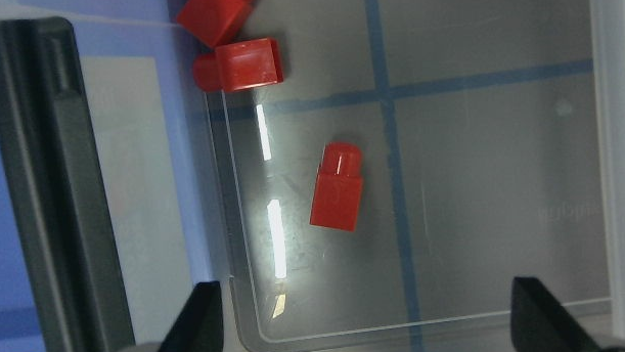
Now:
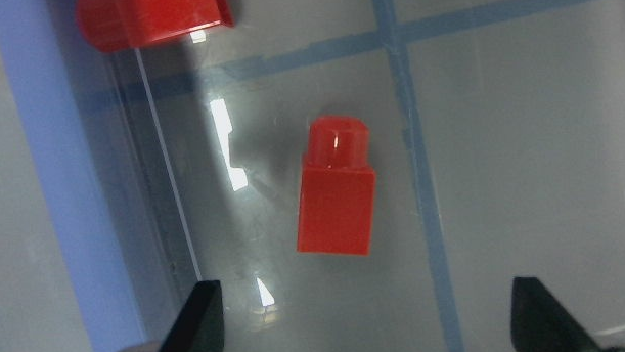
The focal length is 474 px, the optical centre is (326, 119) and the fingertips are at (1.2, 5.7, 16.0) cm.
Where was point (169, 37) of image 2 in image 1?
[245, 88]
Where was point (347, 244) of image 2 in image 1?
[341, 223]
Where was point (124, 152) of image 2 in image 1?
[207, 152]
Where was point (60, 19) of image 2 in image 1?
[183, 72]
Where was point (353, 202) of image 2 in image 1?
[348, 197]
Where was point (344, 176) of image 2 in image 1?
[343, 181]
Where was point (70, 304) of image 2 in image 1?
[180, 236]
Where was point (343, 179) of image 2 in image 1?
[342, 183]
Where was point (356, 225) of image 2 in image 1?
[348, 212]
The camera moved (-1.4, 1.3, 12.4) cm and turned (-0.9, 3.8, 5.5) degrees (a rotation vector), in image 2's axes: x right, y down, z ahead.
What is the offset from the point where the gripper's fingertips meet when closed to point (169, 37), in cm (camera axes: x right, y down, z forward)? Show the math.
Match in image 1: (245, 88)
Lens distortion: small
With the camera's turn undone = (245, 88) rotated by (0.9, -3.8, -5.5) degrees = (209, 90)
Parallax in y = 90 - 37 = 53 px
Pixels from centre = 90 - 119 = -29 px
Depth = (focal length * move down - pixels from centre * move ahead) / parallax = (474 * 1.3 - (-29) * 12.4) / 53 = (616.2 - (-359.6)) / 53 = 975.8 / 53 = 18.4 cm
Right of the camera = (x - centre x) * depth / focal length = (169 - 326) * 18.4 / 474 = -6.1 cm
Down from the camera = (y - centre y) * depth / focal length = (37 - 119) * 18.4 / 474 = -3.2 cm
From the fingertips = (right, down, depth) - fingertips = (-6.1, -3.2, 18.4) - (1.2, 5.7, 16.0) = (-7.3, -8.9, 2.4) cm
Would the fingertips close on that exact spot? no
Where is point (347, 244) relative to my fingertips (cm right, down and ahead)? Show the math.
Match in image 1: (341, 223)
Lens distortion: small
With the camera's turn undone = (341, 223) rotated by (0.9, -3.8, -5.5) degrees = (319, 215)
Parallax in y = 215 - 244 = -29 px
Pixels from centre = 215 - 119 = 96 px
Depth = (focal length * move down - pixels from centre * move ahead) / parallax = (474 * 1.3 - 96 * 12.4) / (-29) = (616.2 - 1190.4) / (-29) = -574.2 / (-29) = 19.8 cm
Right of the camera = (x - centre x) * depth / focal length = (347 - 326) * 19.8 / 474 = 0.9 cm
Down from the camera = (y - centre y) * depth / focal length = (244 - 119) * 19.8 / 474 = 5.2 cm
From the fingertips = (right, down, depth) - fingertips = (0.9, 5.2, 19.8) - (1.2, 5.7, 16.0) = (-0.3, -0.5, 3.8) cm
Would the fingertips close on that exact spot? no
